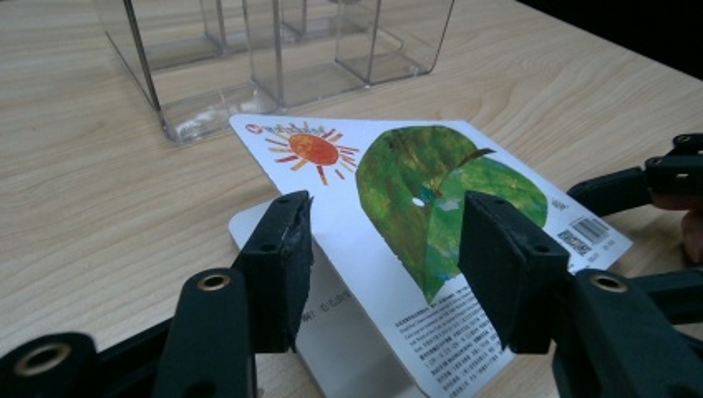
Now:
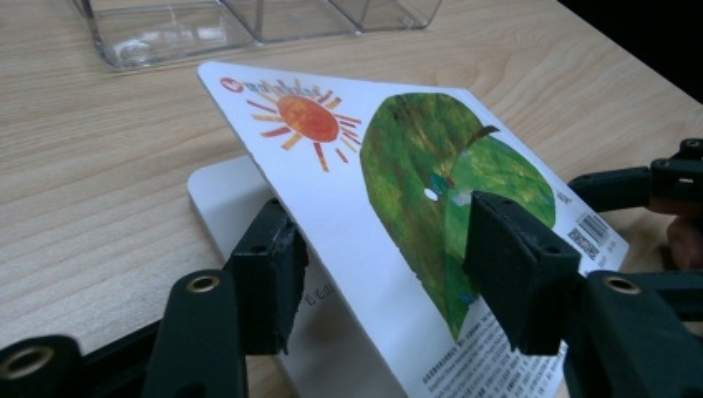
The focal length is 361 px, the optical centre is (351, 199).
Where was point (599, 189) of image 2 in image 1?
[597, 194]
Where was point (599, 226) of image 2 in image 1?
[597, 227]
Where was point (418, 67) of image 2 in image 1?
[423, 107]
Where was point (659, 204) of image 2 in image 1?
[661, 201]
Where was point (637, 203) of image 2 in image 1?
[643, 201]
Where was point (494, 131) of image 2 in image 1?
[490, 153]
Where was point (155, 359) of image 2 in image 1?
on the gripper
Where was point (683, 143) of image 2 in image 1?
[675, 140]
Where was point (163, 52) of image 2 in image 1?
[211, 126]
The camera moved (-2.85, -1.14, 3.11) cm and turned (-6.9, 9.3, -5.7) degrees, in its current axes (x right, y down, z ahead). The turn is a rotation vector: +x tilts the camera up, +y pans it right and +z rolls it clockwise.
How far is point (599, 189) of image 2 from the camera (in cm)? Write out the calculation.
Match in image 1: (597, 194)
Lens distortion: small
Corrected for the turn = (597, 194) rotated by (6.9, -9.3, 5.7) degrees = (521, 172)
Parallax in x = 521 − 599 = -78 px
Pixels from centre = 521 − 351 = 170 px
Depth = (focal length × move right − pixels from centre × move ahead) / parallax = (361 × (-2.85) − 170 × 3.11) / (-78) = (-1028.85 − 528.7) / (-78) = -1557.55 / (-78) = 20.0 cm
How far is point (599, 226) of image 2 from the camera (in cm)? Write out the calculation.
Match in image 1: (597, 227)
Lens distortion: small
Corrected for the turn = (597, 227) rotated by (6.9, -9.3, 5.7) degrees = (517, 202)
Parallax in x = 517 − 599 = -82 px
Pixels from centre = 517 − 351 = 166 px
Depth = (focal length × move right − pixels from centre × move ahead) / parallax = (361 × (-2.85) − 166 × 3.11) / (-82) = (-1028.85 − 516.26) / (-82) = -1545.11 / (-82) = 18.8 cm
